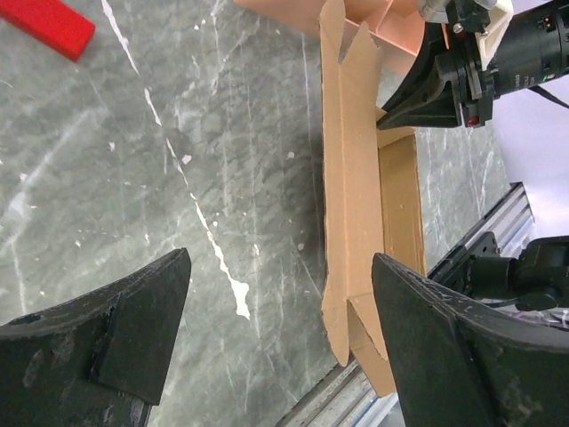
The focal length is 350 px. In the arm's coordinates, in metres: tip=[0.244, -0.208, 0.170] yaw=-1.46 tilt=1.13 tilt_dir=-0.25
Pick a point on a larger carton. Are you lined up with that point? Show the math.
Larger carton: pixel (370, 164)
Spot straight below the gripper: (168, 262)
Gap right in the image ≈ 0.146 m
Gap up in the image ≈ 0.086 m
Image right, in the arm's axes = (cos(yaw), sin(yaw)) = (cos(-1.46), sin(-1.46)) = (0.111, -0.994)
Image up, in the arm's axes = (-sin(yaw), cos(yaw)) = (0.994, 0.111)
Move = gap right * image right + gap up * image up = 0.146 * (0.111, -0.994) + 0.086 * (0.994, 0.111) = (0.102, -0.136) m
Goal = tip + move = (0.244, -0.208) + (0.102, -0.136) = (0.346, -0.344) m
Length of the move = sqrt(0.102^2 + (-0.136)^2) = 0.170 m
Lined up (within 0.02 m)? 0.170 >= 0.02, so no
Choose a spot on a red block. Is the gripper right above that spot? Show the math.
Red block: pixel (46, 20)
Spot straight below the gripper: (168, 262)
Gap right in the image ≈ -0.095 m
Gap up in the image ≈ 0.161 m
Image right, in the arm's axes = (cos(yaw), sin(yaw)) = (cos(-1.46), sin(-1.46)) = (0.111, -0.994)
Image up, in the arm's axes = (-sin(yaw), cos(yaw)) = (0.994, 0.111)
Move = gap right * image right + gap up * image up = -0.095 * (0.111, -0.994) + 0.161 * (0.994, 0.111) = (0.149, 0.112) m
Goal = tip + move = (0.244, -0.208) + (0.149, 0.112) = (0.393, -0.096) m
Length of the move = sqrt(0.149^2 + 0.112^2) = 0.186 m
Lined up (within 0.02 m)? 0.186 >= 0.02, so no
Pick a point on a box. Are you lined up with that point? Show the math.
Box: pixel (396, 24)
Spot straight below the gripper: (168, 262)
Gap right in the image ≈ 0.269 m
Gap up in the image ≈ 0.308 m
Image right, in the arm's axes = (cos(yaw), sin(yaw)) = (cos(-1.46), sin(-1.46)) = (0.111, -0.994)
Image up, in the arm's axes = (-sin(yaw), cos(yaw)) = (0.994, 0.111)
Move = gap right * image right + gap up * image up = 0.269 * (0.111, -0.994) + 0.308 * (0.994, 0.111) = (0.336, -0.233) m
Goal = tip + move = (0.244, -0.208) + (0.336, -0.233) = (0.580, -0.441) m
Length of the move = sqrt(0.336^2 + (-0.233)^2) = 0.409 m
Lined up (within 0.02 m)? 0.409 >= 0.02, so no
